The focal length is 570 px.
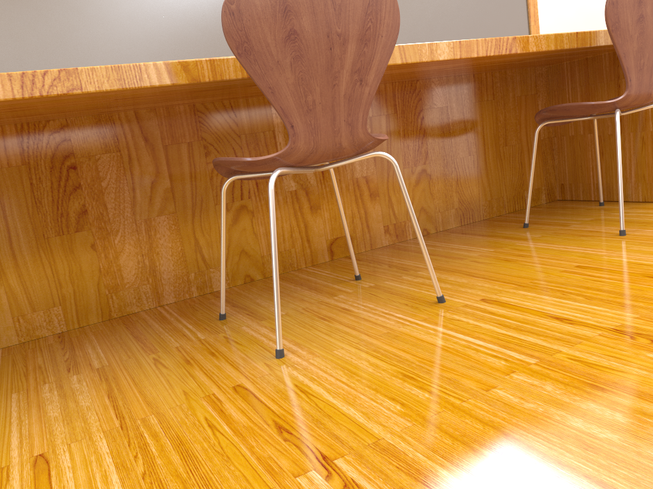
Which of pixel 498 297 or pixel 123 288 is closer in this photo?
pixel 498 297

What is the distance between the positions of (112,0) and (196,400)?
1.17m

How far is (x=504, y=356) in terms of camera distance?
0.95m

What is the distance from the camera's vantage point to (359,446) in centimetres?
75

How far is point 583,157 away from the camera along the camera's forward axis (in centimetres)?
226

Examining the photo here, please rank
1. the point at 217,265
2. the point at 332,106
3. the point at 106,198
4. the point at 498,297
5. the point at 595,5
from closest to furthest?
the point at 332,106 < the point at 498,297 < the point at 106,198 < the point at 217,265 < the point at 595,5

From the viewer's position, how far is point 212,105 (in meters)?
1.67

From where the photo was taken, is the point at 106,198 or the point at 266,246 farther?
the point at 266,246

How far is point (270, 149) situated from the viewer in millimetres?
1767

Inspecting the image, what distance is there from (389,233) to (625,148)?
37.0 inches

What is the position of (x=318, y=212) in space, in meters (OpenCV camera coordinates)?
(-0.03, -0.10, 1.87)

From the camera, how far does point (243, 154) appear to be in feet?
5.67

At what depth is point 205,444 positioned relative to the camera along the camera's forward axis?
0.81 metres

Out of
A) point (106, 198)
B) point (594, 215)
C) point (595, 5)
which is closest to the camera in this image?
point (106, 198)

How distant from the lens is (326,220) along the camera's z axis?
188 centimetres

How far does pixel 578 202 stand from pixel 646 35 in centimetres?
79

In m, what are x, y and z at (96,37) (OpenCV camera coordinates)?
(-0.63, -0.57, 1.55)

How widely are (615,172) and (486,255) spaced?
2.81 ft

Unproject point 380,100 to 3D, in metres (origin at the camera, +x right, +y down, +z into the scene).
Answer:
(0.19, -0.49, 1.94)

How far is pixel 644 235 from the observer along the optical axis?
1.61 meters

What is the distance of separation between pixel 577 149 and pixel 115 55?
5.73 ft

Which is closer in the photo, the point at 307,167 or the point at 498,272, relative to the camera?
the point at 307,167

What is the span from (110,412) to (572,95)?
2047 millimetres
